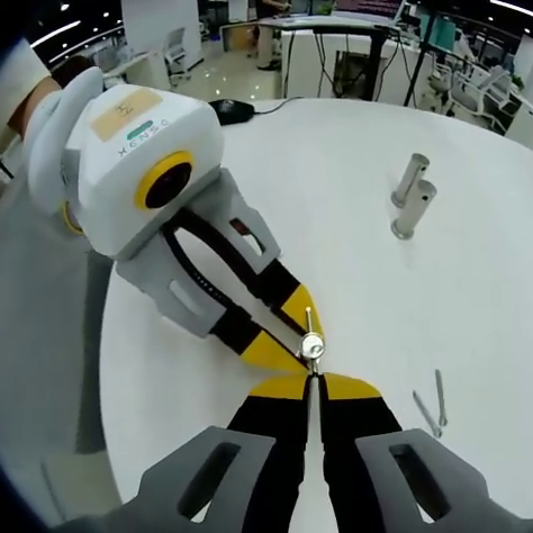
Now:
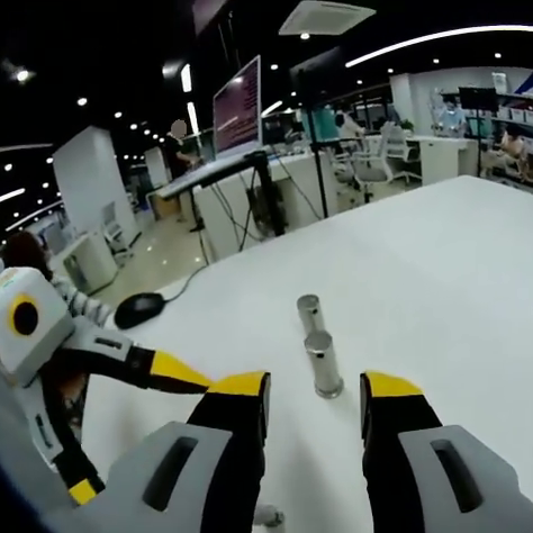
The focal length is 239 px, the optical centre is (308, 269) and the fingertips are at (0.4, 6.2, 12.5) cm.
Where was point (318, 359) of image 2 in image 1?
[421, 200]
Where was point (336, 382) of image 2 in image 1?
[410, 230]
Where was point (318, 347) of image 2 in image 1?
[427, 191]
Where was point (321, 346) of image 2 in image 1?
[428, 191]
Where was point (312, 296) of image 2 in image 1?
[423, 157]
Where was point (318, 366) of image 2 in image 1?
[414, 207]
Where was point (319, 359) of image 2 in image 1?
[422, 201]
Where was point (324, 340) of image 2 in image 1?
[431, 189]
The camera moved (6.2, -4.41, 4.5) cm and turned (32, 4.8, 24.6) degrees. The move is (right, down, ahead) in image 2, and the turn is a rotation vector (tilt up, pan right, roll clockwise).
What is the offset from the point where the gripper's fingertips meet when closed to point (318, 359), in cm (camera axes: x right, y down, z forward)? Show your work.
Match in image 1: (421, 200)
Lens distortion: too large to triangulate
Depth by eye ≈ 15.4 cm
Right of the camera ≈ 0.7 cm
Down from the camera ≈ 6.1 cm
Offset = (right, down, depth) − fingertips = (0.7, 6.1, 15.4) − (0.4, 6.2, 12.5) = (0.3, -0.1, 2.9) cm
Between the fingers? no
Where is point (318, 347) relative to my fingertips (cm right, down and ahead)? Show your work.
Match in image 1: (427, 191)
Lens distortion: too large to triangulate
Depth by eye ≈ 15.3 cm
Right of the camera ≈ 0.7 cm
Down from the camera ≈ 5.2 cm
Offset = (right, down, depth) − fingertips = (0.7, 5.2, 15.3) − (0.4, 6.2, 12.5) = (0.3, -1.0, 2.8) cm
Between the fingers? no
